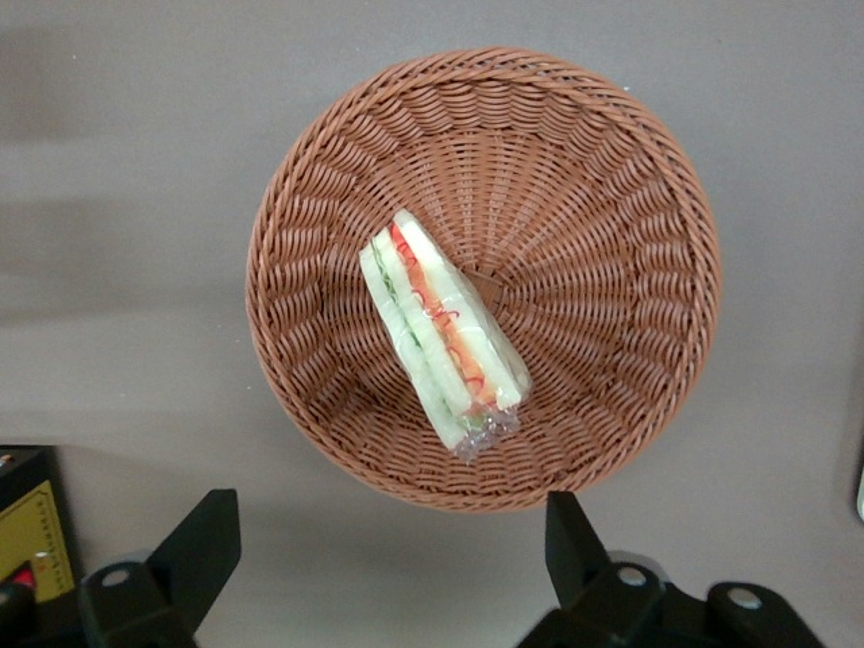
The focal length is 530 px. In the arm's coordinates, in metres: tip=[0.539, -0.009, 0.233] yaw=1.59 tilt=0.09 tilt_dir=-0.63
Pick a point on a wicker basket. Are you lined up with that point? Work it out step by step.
Wicker basket: at (547, 182)
Going straight down, the gripper lands at: (424, 373)
Gap right in the picture: about 0.077 m
Gap up in the picture: about 0.102 m
Picture right, in the arm's axes = (cos(yaw), sin(yaw)) = (cos(1.59), sin(1.59)) = (-0.019, 1.000)
Picture up, in the arm's axes = (-sin(yaw), cos(yaw)) = (-1.000, -0.019)
Move = gap right * picture right + gap up * picture up = 0.077 * (-0.019, 1.000) + 0.102 * (-1.000, -0.019) = (-0.103, 0.075) m
Goal = tip + move = (0.539, -0.009) + (-0.103, 0.075) = (0.436, 0.066) m
Length of the move = sqrt((-0.103)^2 + 0.075^2) = 0.127 m
Lined up (within 0.02 m)? 0.127 >= 0.02, so no
